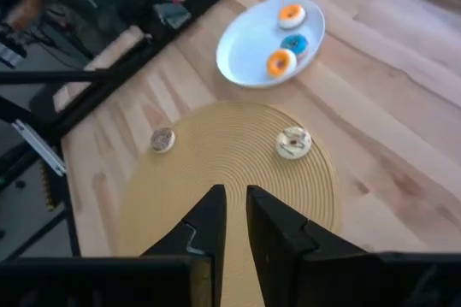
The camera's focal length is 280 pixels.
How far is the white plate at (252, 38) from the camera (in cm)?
52.1
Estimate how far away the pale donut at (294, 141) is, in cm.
38.4
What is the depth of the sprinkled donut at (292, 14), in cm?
49.5
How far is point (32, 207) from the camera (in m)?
2.076
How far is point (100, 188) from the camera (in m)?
0.560
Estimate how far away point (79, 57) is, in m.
1.624
